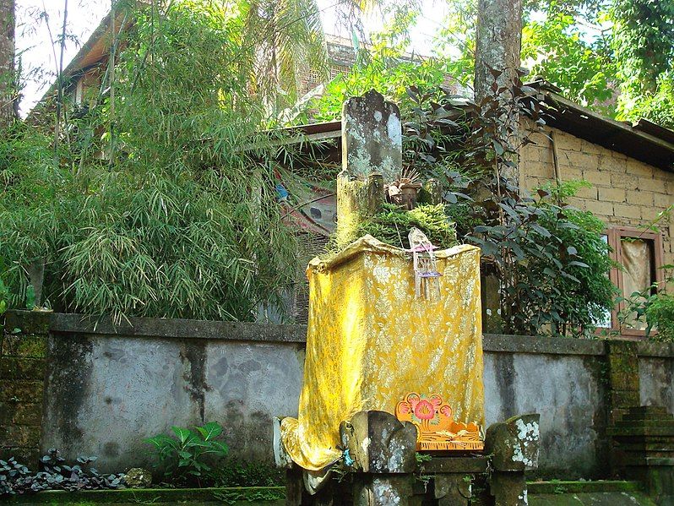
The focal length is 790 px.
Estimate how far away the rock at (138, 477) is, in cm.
628.5
